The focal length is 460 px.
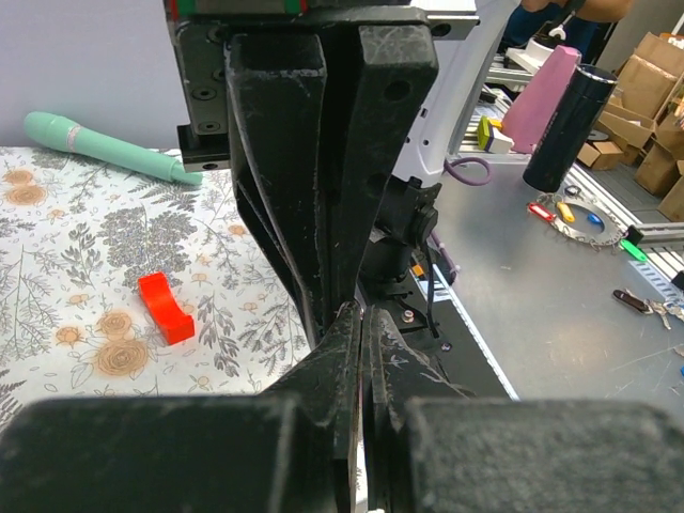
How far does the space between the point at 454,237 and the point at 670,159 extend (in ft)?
9.372

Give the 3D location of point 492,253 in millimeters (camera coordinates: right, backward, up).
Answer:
(215, -643, 4)

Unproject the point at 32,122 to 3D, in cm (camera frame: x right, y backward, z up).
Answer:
(-40.3, -62.7, 17.5)

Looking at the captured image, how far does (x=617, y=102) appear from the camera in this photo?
3.184 meters

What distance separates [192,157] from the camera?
179 millimetres

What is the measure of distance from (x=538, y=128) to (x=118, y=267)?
30.46 inches

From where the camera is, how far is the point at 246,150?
121 mm

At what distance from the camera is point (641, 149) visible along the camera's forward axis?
9.842ft

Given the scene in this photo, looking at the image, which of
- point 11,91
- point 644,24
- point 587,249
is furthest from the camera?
point 644,24

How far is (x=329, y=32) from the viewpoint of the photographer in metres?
0.109

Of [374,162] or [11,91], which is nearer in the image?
[374,162]

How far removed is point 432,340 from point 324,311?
1.184 ft

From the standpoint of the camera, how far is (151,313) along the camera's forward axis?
466 mm

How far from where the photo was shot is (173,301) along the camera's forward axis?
0.473 metres

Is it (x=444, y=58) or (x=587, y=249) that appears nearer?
(x=444, y=58)

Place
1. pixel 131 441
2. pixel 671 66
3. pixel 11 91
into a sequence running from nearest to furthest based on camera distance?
1. pixel 131 441
2. pixel 11 91
3. pixel 671 66

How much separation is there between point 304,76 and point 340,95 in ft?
0.057

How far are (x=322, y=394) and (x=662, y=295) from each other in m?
0.738

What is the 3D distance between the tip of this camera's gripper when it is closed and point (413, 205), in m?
0.312

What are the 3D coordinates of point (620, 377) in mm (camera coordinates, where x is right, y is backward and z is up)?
(323, -506, -141)

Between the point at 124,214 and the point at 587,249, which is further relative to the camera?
the point at 587,249

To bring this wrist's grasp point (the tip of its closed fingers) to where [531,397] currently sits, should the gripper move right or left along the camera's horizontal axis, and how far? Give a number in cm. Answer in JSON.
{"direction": "right", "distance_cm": 19.1}

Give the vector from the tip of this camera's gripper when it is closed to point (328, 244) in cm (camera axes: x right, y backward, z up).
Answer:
(-1.3, -0.1, 2.4)

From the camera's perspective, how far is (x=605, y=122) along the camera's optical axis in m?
3.090

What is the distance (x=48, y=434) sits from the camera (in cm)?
3.3

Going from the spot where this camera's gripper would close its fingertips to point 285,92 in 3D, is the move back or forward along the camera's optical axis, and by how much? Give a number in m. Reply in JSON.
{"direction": "back", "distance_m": 0.042}

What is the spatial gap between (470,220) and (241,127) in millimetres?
624
